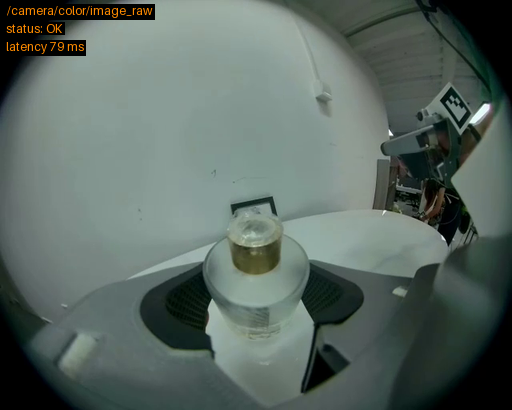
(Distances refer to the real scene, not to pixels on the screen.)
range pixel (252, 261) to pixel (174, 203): 348 millimeters
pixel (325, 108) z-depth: 466 millimeters
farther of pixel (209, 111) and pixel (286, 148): Pixel (286, 148)
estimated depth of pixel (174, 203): 310 millimeters
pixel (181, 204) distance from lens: 320 millimeters
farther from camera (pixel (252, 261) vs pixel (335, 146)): Pixel (335, 146)
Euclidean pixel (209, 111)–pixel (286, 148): 289 millimeters
